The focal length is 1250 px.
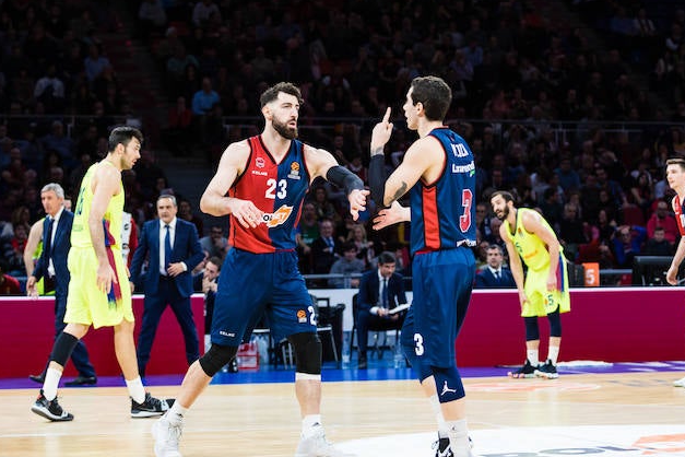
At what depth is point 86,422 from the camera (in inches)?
384

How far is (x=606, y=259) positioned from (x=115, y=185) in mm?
11005

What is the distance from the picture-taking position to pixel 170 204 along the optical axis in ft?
42.6

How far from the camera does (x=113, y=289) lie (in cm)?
976

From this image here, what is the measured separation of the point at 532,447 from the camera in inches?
320

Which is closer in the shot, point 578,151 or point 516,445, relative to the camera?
point 516,445

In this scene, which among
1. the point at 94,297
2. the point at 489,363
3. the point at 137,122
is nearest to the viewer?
the point at 94,297

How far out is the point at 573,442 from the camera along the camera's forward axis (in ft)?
27.4

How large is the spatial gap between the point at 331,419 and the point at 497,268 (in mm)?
6835

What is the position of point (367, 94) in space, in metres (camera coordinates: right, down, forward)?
(0.45, -2.40, 22.35)

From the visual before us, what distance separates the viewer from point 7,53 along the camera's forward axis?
68.3ft

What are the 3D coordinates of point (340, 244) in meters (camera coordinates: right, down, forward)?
(-0.03, 0.22, 17.75)

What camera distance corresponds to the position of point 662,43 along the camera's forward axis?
26896mm

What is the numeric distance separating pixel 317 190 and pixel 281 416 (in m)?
8.96

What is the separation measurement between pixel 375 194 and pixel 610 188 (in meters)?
14.8

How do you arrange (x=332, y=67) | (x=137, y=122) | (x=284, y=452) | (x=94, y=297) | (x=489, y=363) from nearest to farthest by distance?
(x=284, y=452), (x=94, y=297), (x=489, y=363), (x=137, y=122), (x=332, y=67)

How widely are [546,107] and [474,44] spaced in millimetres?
2397

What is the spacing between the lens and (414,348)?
706 centimetres

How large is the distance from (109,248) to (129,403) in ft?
6.79

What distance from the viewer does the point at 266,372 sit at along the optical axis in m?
15.0

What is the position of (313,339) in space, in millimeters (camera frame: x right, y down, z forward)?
(-178, 668, 7542)

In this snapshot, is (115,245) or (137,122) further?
(137,122)

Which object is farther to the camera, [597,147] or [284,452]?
[597,147]
